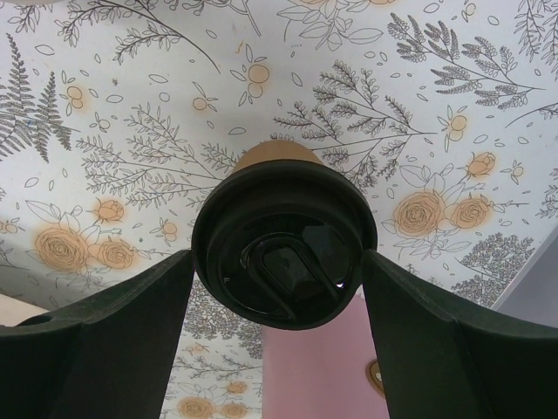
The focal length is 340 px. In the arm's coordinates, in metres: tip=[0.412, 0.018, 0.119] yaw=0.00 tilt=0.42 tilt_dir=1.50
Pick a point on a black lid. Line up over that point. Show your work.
Black lid: at (283, 229)
Going straight down, the gripper lands at: (276, 254)
Offset right in the picture: about 0.003 m
Offset up in the picture: about 0.012 m
Picture right, in the arm's axes = (cos(yaw), sin(yaw)) = (cos(0.00), sin(0.00)) = (1.000, 0.000)
Picture up, in the arm's axes = (-sin(yaw), cos(yaw)) = (0.000, 1.000)
Move = offset right * picture right + offset up * picture up = 0.003 * (1.000, 0.000) + 0.012 * (0.000, 1.000) = (0.003, 0.012) m
New position = tip + move = (0.412, 0.018) + (0.003, 0.012) = (0.415, 0.030) m
Length of the move = sqrt(0.003^2 + 0.012^2) = 0.012 m
Already lined up (within 0.02 m)? 0.012 < 0.02, so yes
